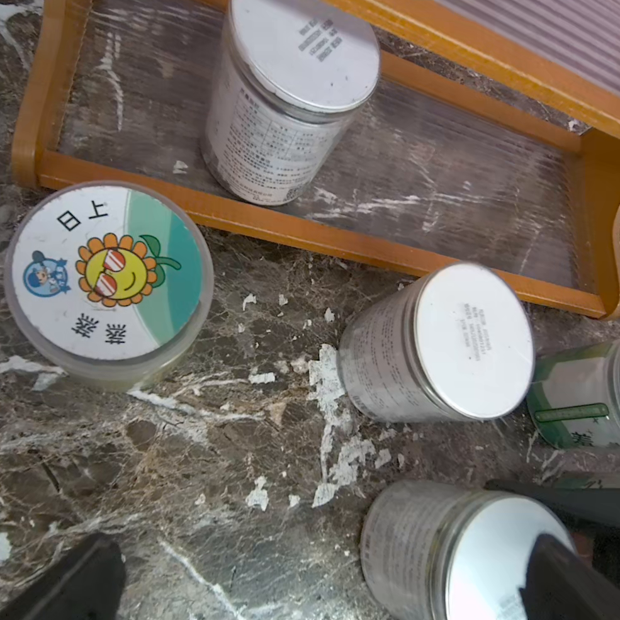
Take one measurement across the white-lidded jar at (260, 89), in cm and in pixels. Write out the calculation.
Real span ≈ 7.4 cm
Opposite edges: (215, 68), (344, 129)
Apparent span = √((344 − 215)² + (129 − 68)²) = 143 px
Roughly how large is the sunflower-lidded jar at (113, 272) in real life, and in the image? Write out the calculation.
Real span ≈ 8.3 cm
Opposite edges: (50, 359), (168, 199)
Apparent span = √((168 − 50)² + (359 − 199)²) = 199 px
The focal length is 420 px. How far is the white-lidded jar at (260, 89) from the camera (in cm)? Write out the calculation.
Depth = focal length × real span ÷ apparent span = 420 × 7.4 ÷ 143 = 21.7 cm
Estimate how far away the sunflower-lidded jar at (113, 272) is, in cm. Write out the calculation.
Depth = focal length × real span ÷ apparent span = 420 × 8.3 ÷ 199 = 17.5 cm
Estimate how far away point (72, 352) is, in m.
0.170
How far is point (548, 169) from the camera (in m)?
0.445
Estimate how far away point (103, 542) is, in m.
0.087
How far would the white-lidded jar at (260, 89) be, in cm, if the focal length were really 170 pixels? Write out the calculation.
Depth = focal length × real span ÷ apparent span = 170 × 7.4 ÷ 143 = 8.8 cm
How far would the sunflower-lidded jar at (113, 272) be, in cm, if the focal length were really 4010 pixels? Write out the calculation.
Depth = focal length × real span ÷ apparent span = 4010 × 8.3 ÷ 199 = 167.3 cm
